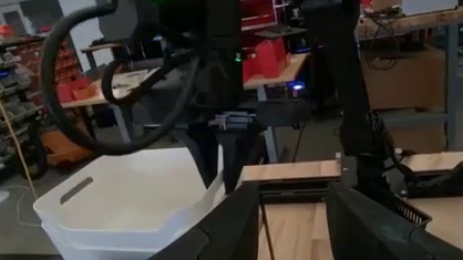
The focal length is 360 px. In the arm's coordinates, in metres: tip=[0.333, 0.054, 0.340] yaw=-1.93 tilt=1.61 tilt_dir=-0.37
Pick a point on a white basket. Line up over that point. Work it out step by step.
White basket: at (134, 200)
Going straight down, the gripper lands: below the image
Offset right in the image ≈ -0.213 m
Offset up in the image ≈ 0.332 m
Image right, in the arm's axes = (cos(yaw), sin(yaw)) = (cos(-1.93), sin(-1.93)) = (-0.352, -0.936)
Image up, in the arm's axes = (-sin(yaw), cos(yaw)) = (0.936, -0.352)
Move = offset right · image right + offset up · image up = -0.213 · (-0.352, -0.936) + 0.332 · (0.936, -0.352) = (0.386, 0.083) m
Target = tip + move = (0.333, 0.054) + (0.386, 0.083) = (0.719, 0.137) m
Length of the move = √(0.386² + 0.083²) = 0.395 m
Lined up to begin with (within 0.02 m)? 0.395 ≥ 0.02, so no
